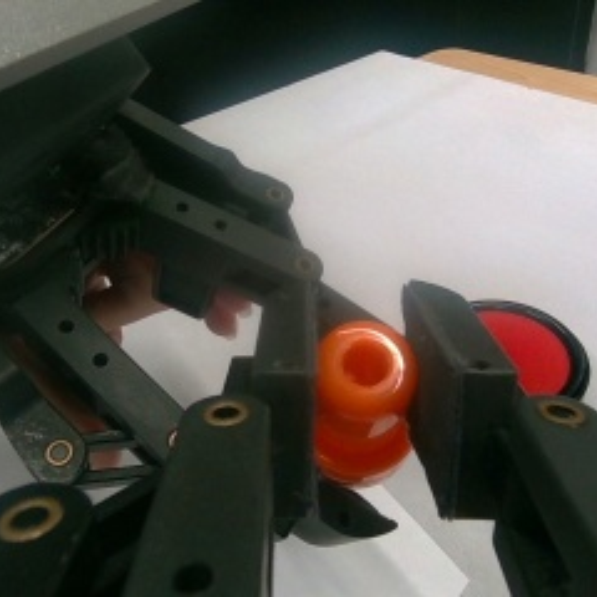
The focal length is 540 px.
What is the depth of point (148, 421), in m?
0.107
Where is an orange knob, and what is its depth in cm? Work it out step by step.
Pixel: (366, 376)
Endpoints: (366, 322), (366, 483)
Apparent size = 483 - 322 = 161 px
Actual size ≈ 2.8 cm
Depth = focal length · actual size / apparent size = 540 · 2.8 / 161 = 9.4 cm
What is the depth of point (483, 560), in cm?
17.1
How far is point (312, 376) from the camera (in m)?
0.074
